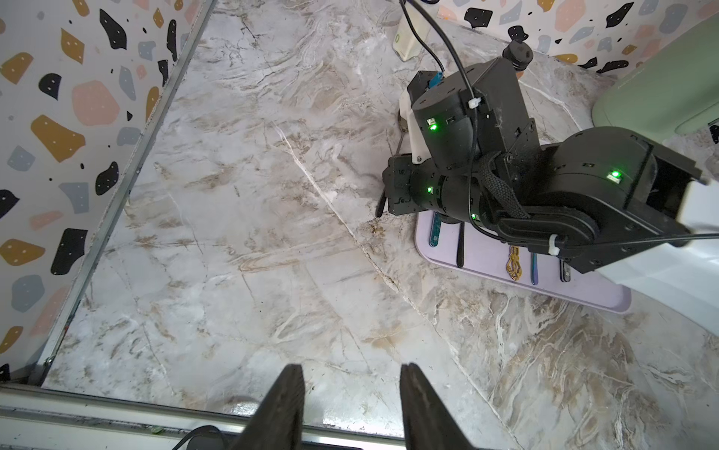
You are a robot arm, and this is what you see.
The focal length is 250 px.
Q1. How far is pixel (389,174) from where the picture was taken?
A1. 11.7 inches

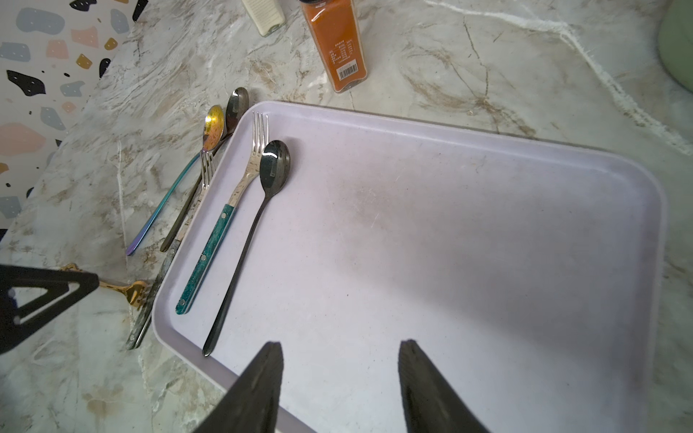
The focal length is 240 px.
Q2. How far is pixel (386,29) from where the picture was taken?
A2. 11.4 inches

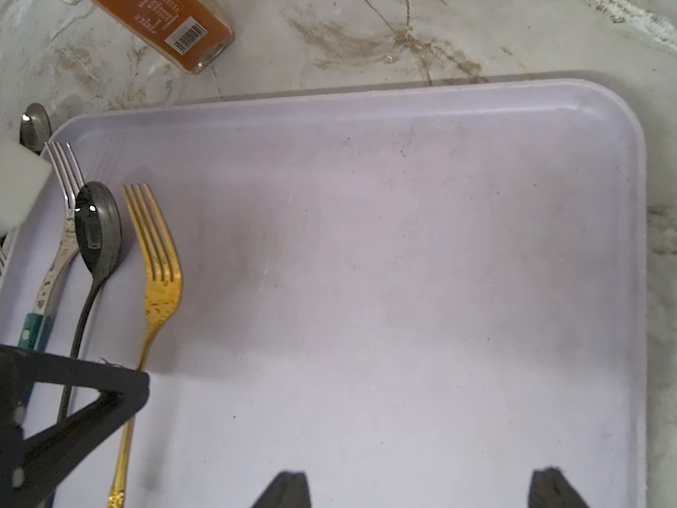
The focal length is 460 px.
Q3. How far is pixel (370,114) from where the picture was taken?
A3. 9.8 inches

